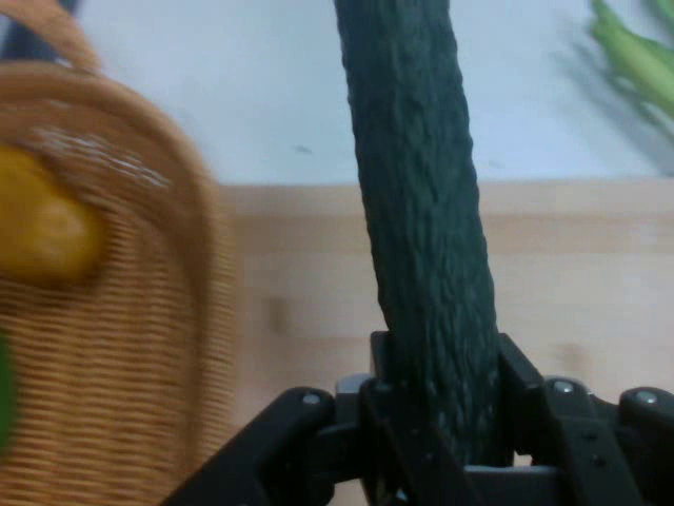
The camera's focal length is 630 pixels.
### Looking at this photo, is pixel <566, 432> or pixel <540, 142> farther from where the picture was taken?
That's pixel <540, 142>.

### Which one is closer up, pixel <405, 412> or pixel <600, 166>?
Pixel <405, 412> is closer to the camera.

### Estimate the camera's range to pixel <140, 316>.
Approximately 34.5 cm.

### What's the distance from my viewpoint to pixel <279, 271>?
It's 35.6 cm away.

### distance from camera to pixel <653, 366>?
Close to 31.2 cm.

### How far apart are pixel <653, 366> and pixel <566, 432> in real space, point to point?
~23.5 cm

